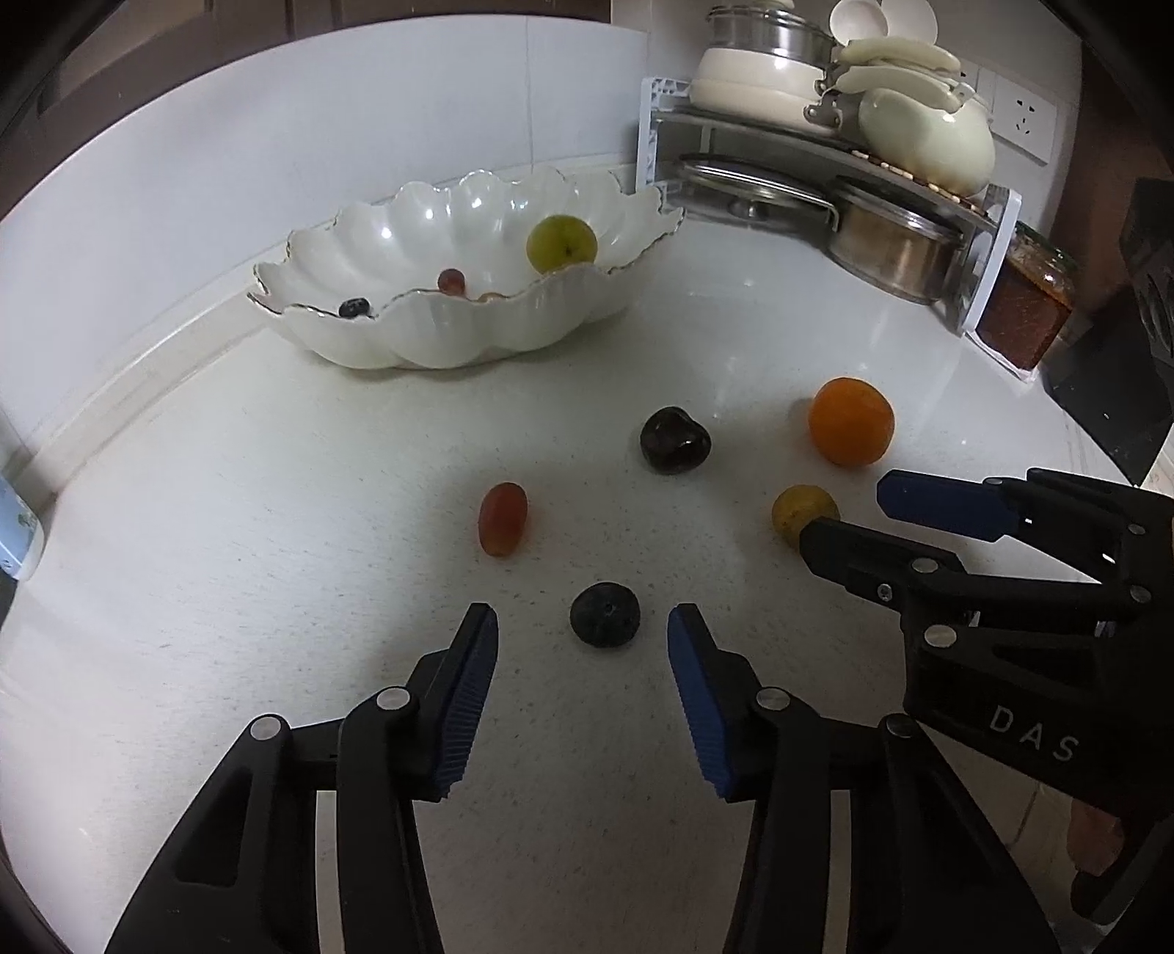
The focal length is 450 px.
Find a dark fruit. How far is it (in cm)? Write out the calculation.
Position in the image: (605, 614)
Opposite edges: (569, 614), (640, 614)
Apparent size = 640 - 569 = 71 px
Actual size ~ 2.3 cm
Depth = focal length * actual size / apparent size = 450 * 2.3 / 71 = 14.6 cm
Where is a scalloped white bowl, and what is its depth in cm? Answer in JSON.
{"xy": [385, 253], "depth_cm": 30.9}
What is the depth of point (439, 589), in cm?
15.6
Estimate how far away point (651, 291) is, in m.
0.301
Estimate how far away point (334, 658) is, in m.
0.137
